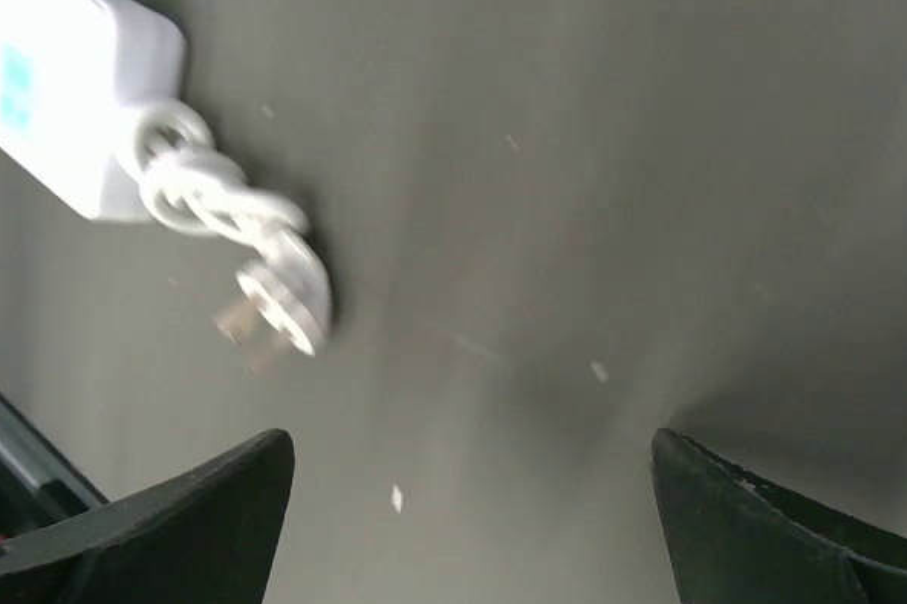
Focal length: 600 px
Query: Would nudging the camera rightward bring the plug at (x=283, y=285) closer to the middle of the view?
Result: No
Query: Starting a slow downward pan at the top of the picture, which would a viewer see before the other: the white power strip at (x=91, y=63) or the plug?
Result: The white power strip
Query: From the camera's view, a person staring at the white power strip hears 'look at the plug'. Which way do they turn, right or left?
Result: Right
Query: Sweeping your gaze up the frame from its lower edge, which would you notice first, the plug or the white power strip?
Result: The plug
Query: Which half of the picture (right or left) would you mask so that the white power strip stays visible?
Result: Right
